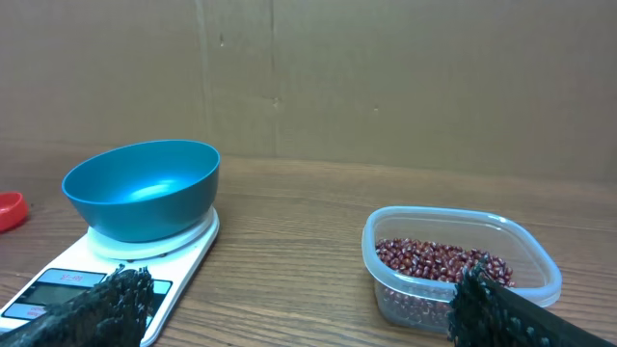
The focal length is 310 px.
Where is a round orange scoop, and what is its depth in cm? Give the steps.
Pixel: (17, 208)
Opposite edges: (13, 192), (13, 226)
Apparent size = 226 - 192 = 34 px
Actual size ≈ 4.9 cm
Depth = focal length * actual size / apparent size = 310 * 4.9 / 34 = 44.7 cm
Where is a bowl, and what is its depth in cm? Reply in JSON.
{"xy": [140, 191], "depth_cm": 42.3}
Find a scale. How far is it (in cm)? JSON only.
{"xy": [87, 263], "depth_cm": 33.0}
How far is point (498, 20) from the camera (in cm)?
48.3
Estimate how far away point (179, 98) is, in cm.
63.2
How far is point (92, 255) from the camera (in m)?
0.340
